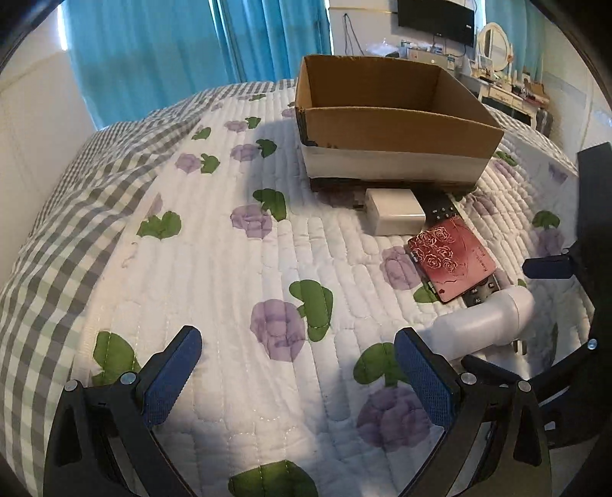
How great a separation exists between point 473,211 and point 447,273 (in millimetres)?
116

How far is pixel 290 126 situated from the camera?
12.58 inches

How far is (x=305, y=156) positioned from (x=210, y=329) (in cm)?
17.5

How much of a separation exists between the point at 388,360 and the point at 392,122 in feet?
0.606

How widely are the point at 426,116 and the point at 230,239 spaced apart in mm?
206

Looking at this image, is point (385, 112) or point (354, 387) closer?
point (354, 387)

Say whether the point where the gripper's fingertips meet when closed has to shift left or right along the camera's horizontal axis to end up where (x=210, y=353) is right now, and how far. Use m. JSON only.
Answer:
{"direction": "left", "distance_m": 0.052}

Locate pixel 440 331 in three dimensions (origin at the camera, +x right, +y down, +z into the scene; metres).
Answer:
(0.093, 0.045, 0.127)

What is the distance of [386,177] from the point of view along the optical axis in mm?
222

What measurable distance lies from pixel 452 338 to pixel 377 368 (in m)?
0.052

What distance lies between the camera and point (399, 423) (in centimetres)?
10.6

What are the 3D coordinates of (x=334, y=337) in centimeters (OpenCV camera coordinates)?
(2.5, 5.0, 14.9)

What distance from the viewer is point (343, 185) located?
0.243 m

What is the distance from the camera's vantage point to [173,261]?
0.142 meters

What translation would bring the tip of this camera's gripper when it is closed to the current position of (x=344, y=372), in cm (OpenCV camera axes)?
(2.9, 3.4, 0.1)

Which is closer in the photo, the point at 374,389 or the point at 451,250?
the point at 374,389

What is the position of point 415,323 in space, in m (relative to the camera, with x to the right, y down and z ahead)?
(0.089, 0.046, 0.156)

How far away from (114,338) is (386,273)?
0.645ft

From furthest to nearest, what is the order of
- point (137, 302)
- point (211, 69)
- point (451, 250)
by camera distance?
point (211, 69) → point (451, 250) → point (137, 302)

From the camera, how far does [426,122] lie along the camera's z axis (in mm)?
157

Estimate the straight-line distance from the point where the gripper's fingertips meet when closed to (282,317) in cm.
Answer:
3.3

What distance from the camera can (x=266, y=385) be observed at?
0.418 ft

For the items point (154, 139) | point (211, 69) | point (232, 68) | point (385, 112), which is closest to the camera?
point (385, 112)

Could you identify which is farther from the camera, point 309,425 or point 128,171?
point 128,171

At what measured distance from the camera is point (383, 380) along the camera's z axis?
0.405 ft

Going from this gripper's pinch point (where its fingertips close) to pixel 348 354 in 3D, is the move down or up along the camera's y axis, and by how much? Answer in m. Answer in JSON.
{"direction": "down", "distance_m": 0.025}

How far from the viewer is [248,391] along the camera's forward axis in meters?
0.121
